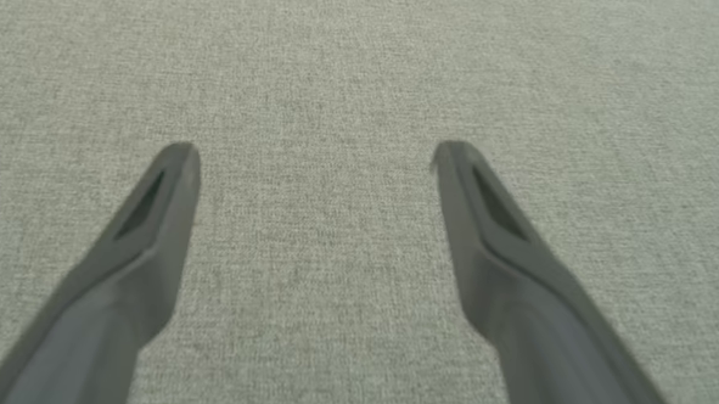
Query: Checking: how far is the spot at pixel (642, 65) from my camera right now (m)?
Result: 0.288
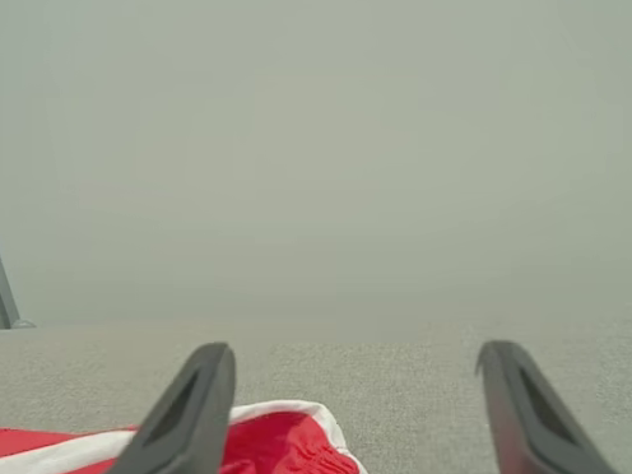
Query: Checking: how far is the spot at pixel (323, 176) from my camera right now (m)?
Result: 0.757
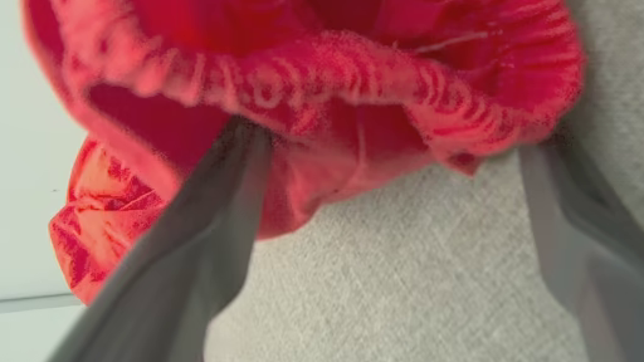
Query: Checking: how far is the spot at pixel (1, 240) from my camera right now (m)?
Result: 1.226
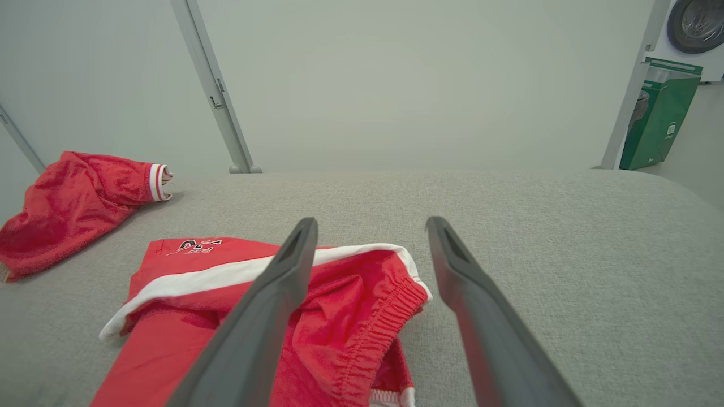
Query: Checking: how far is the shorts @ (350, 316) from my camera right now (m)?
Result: 0.179
